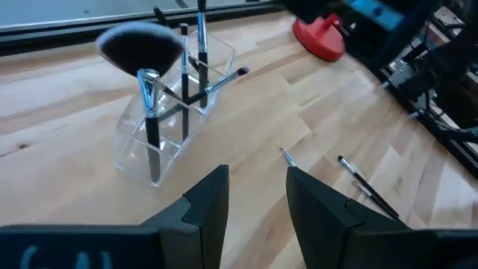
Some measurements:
<question>Where is the fan brush at 142,55 left-right relative to the gripper fingers, and how far?</question>
<answer>9.3 cm left</answer>
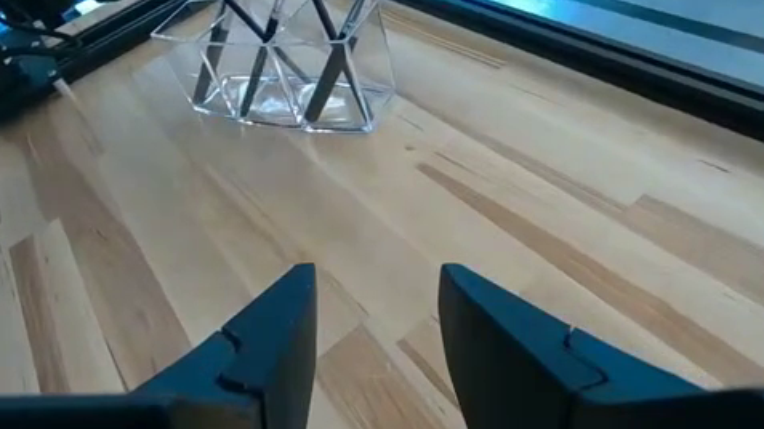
<question>Where is the holder at 287,66 left-right relative to the gripper fingers, and how far?</question>
<answer>5.1 cm left</answer>
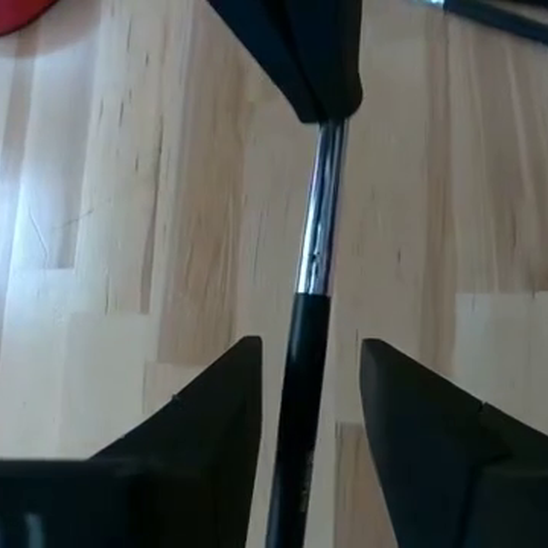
<question>Where is the slim brush at 308,289 left-right relative to the gripper fingers, and how far?</question>
<answer>0.3 cm left</answer>
